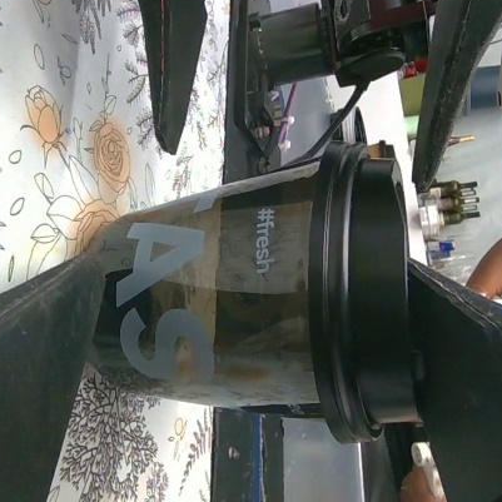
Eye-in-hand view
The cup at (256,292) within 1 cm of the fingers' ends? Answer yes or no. no
